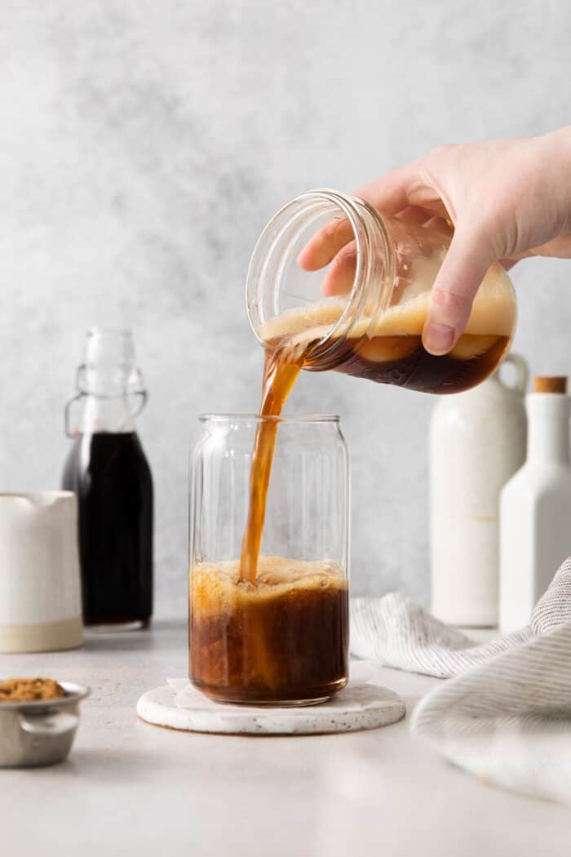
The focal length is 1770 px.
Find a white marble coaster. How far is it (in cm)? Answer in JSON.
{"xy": [276, 721], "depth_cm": 79.5}
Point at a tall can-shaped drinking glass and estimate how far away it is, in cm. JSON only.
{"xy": [289, 569], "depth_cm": 81.9}
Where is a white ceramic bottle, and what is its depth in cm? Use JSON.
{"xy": [473, 493], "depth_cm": 116.6}
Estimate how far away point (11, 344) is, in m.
1.380
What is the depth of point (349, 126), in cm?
136.3
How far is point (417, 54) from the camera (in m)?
1.357
